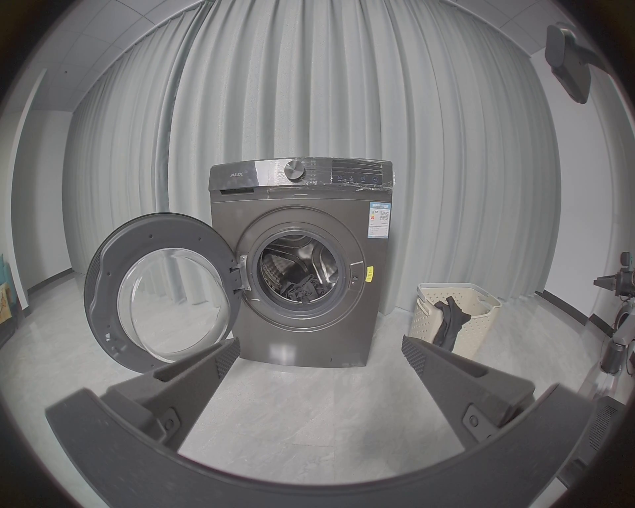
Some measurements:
From where this photo was taken, how far away is the spot at pixel (455, 305)? Answer in a sentence. The camera is 51.1 cm from the spot at pixel (455, 305).
Tell me how far into the scene the washing machine at (301, 258) sits, measured from the camera. Answer in a sentence. It's roughly 86.2 cm from the lens.
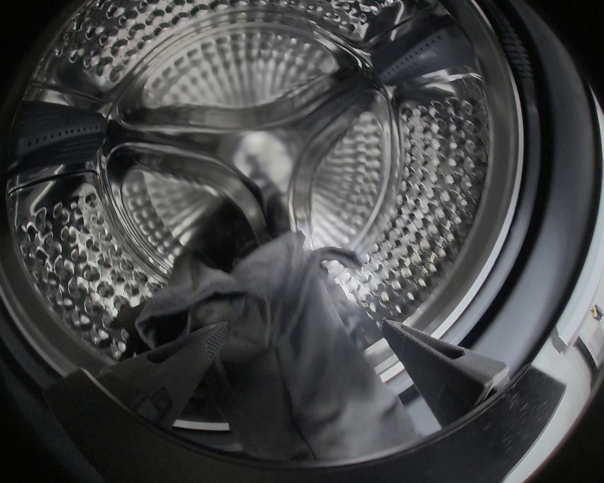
From where this photo was taken, how far away is the spot at pixel (230, 205)? Answer in a sentence. The camera is 21.3 cm from the spot at pixel (230, 205).
Tell me how far into the scene the spot at pixel (434, 198) sits, measured from the camera. Answer in a sentence. It's roughly 19.2 cm from the lens.
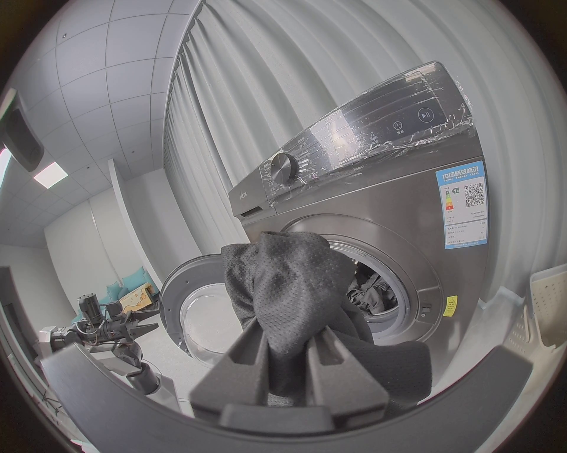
From where this photo was taken, how far away is the spot at pixel (162, 267)? Answer in a sentence. The camera is 306.7 cm from the spot at pixel (162, 267).
Tell me how far into the scene the spot at pixel (195, 244) sits, measured from the camera. Answer in a sentence. It's roughly 365.3 cm from the lens.
